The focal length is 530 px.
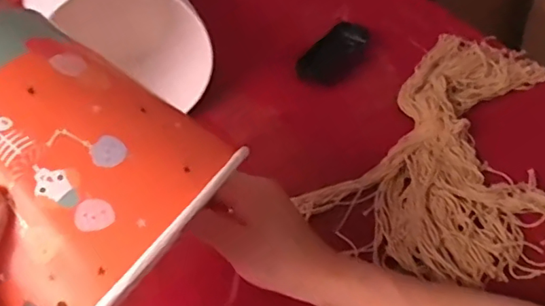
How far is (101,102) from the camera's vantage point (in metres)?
0.262

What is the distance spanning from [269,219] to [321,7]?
438mm

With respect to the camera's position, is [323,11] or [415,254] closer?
[415,254]

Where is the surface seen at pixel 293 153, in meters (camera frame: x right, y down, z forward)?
(0.024, 0.000, 0.607)

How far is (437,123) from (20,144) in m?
0.396

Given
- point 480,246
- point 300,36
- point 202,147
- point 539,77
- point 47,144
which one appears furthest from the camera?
point 300,36

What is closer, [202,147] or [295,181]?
[202,147]

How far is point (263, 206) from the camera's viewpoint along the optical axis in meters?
0.375

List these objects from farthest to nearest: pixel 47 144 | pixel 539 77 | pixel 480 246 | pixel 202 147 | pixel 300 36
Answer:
pixel 300 36 > pixel 539 77 > pixel 480 246 > pixel 202 147 > pixel 47 144

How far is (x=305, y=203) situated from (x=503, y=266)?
18.2 centimetres

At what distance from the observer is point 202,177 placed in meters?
0.261

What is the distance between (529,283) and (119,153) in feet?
1.137

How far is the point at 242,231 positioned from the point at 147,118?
0.129 meters

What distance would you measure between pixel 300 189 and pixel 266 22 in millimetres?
218

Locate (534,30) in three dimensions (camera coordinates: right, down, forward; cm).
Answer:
(66.0, -30.9, 129.7)

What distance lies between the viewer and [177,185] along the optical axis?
252 millimetres

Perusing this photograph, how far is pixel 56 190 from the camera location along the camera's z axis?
23.7cm

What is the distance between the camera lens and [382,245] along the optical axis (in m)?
0.450

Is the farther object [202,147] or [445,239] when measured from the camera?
[445,239]

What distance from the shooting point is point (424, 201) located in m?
0.467

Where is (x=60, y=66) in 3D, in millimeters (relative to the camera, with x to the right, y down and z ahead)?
(-102, -42, 266)

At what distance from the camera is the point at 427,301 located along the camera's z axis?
1.144ft

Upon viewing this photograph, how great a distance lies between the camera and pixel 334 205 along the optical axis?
480mm
